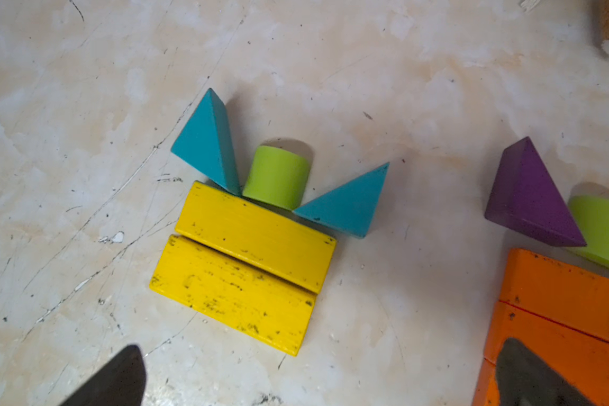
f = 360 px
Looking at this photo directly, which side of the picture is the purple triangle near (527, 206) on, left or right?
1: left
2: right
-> 2
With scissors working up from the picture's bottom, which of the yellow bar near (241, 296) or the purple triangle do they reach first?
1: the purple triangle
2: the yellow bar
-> 2
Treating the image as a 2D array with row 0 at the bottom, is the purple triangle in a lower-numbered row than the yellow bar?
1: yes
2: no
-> 2
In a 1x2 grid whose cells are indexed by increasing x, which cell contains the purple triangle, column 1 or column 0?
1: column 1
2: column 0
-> 1
